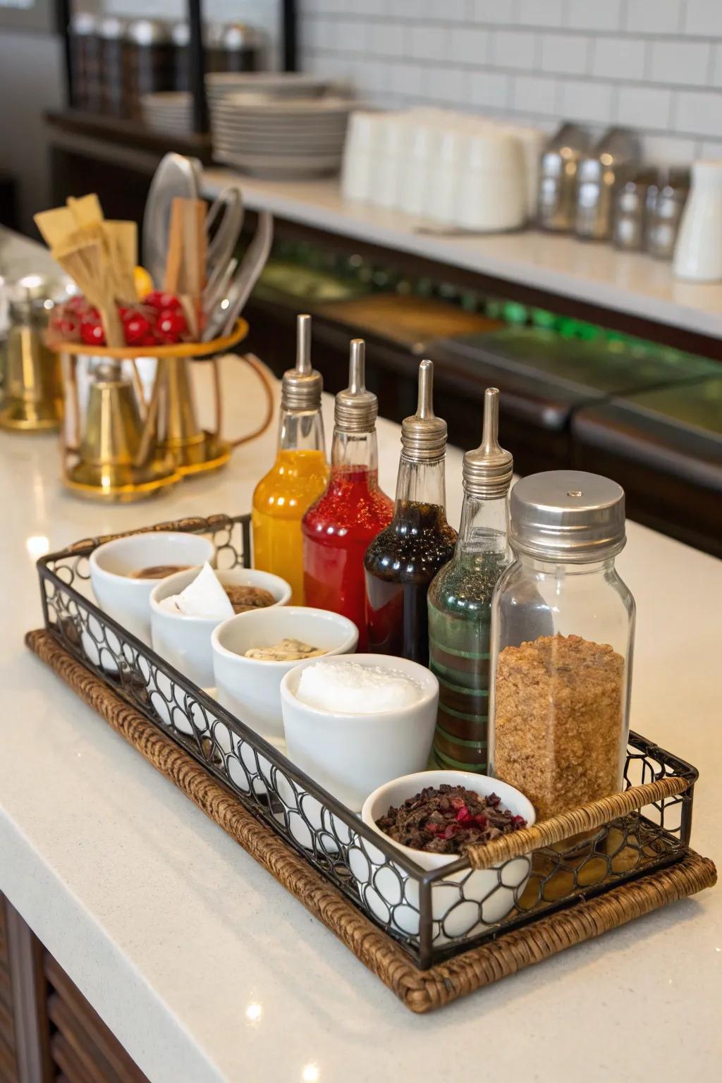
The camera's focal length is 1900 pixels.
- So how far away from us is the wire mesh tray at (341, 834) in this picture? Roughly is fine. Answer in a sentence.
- The distance from the camera to the wire mesh tray at (341, 834) is 108 cm.
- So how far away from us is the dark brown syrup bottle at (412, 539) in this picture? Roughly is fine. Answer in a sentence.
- The distance from the camera to the dark brown syrup bottle at (412, 539) is 116 cm.
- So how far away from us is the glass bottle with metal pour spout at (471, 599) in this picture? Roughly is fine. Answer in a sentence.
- The distance from the camera to the glass bottle with metal pour spout at (471, 599) is 111 cm.
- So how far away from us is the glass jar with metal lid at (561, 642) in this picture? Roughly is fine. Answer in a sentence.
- The distance from the camera to the glass jar with metal lid at (561, 642) is 106 cm.
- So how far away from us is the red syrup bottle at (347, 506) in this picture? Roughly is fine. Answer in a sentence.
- The distance from the camera to the red syrup bottle at (347, 506) is 123 cm.
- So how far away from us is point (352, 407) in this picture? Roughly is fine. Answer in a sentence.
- The distance from the camera to point (352, 407) is 119 cm.
